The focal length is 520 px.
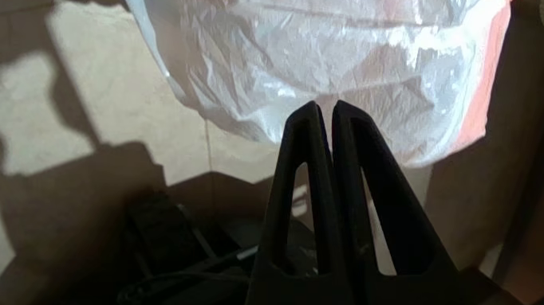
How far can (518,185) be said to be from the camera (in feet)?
4.427

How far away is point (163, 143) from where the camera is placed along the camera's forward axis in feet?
2.216

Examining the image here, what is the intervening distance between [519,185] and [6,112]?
123.4cm

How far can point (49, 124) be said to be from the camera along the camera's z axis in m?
0.583

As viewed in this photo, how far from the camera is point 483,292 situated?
4.741 ft

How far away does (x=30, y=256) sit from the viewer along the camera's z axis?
25.96 inches

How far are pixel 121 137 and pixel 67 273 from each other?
0.690ft

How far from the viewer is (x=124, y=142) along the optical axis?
645 millimetres

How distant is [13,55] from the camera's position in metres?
0.524

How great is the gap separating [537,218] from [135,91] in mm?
1197

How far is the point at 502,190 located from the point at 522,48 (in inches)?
17.23

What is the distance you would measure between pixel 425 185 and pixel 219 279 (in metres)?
0.668

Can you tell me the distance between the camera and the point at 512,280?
1.593m

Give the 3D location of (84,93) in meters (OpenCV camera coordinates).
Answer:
(-0.213, -0.067, 0.586)

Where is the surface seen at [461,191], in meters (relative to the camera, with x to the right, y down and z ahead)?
(0.431, 0.088, 1.193)

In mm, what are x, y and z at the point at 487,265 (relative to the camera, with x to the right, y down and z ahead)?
(635, 334, 1540)

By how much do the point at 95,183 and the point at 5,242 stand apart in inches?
4.87

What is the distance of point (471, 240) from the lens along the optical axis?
1.376m
